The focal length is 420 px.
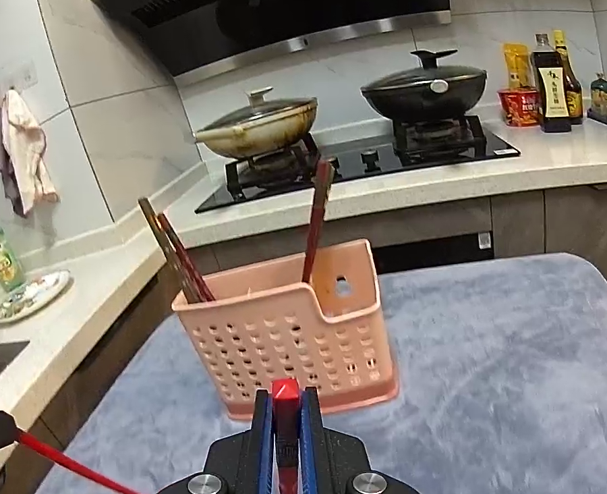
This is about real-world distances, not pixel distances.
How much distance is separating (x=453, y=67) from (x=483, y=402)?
32.38 inches

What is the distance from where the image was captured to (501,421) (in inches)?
12.39

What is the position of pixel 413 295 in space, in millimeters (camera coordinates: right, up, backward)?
(145, -63, -539)

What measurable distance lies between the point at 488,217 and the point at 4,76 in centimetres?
116.6

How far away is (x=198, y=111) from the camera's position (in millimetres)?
1366

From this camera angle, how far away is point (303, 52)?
1235mm

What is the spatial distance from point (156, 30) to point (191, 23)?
0.112m

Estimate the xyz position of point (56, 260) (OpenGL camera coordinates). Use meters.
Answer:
(-0.656, -0.018, -0.977)

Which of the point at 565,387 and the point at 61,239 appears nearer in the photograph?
the point at 565,387

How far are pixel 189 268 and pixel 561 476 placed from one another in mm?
391

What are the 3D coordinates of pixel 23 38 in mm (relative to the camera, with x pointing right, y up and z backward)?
(-648, 523, -739)

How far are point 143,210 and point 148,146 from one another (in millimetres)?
818

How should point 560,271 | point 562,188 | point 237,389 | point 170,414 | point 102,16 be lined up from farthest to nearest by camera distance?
1. point 102,16
2. point 562,188
3. point 560,271
4. point 170,414
5. point 237,389

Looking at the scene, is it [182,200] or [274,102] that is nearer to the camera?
[274,102]

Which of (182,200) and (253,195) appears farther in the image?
(182,200)

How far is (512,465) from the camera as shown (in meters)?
0.270

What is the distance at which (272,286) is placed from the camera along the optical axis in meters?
0.413

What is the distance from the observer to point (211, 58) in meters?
1.204

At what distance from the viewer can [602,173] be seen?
67.9 centimetres

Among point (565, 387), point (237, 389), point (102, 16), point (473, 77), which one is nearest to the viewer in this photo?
point (565, 387)

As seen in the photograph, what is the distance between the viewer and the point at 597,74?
106.9cm

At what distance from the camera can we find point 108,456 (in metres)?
0.401

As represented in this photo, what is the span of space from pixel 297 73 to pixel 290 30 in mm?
164
